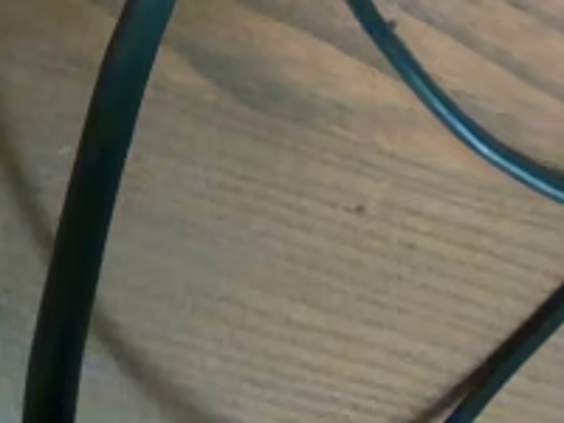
The depth of the point at (x=370, y=351) is 223 mm.
The camera is separated from the point at (x=415, y=131) by 224 mm.
Between the point at (x=40, y=224) and the point at (x=407, y=23), the nearer to the camera turns out to be the point at (x=40, y=224).
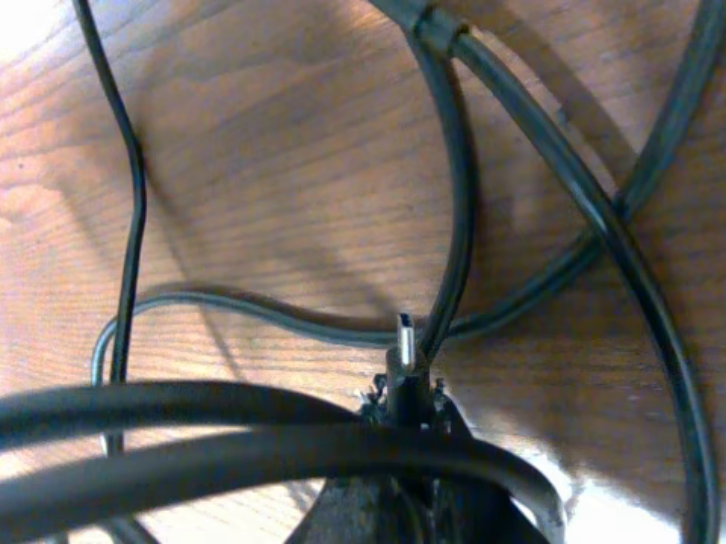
The depth of the point at (x=415, y=491) is 66 mm.
The camera is separated from the point at (x=445, y=100) by 98 mm.
Between the point at (x=253, y=257) and the point at (x=103, y=227), the nearer to the camera turns out to be the point at (x=253, y=257).
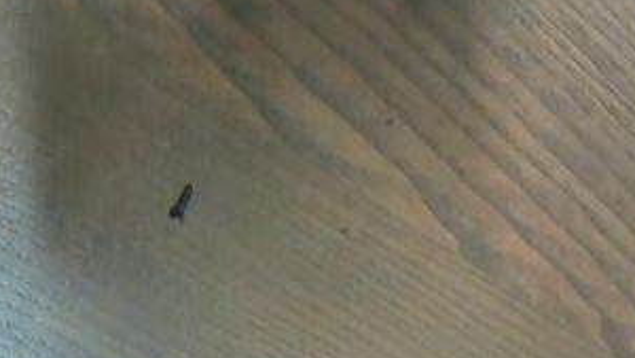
The depth of the point at (x=424, y=210) is 257 mm.
The camera is separated from the point at (x=401, y=257) by 254 mm.
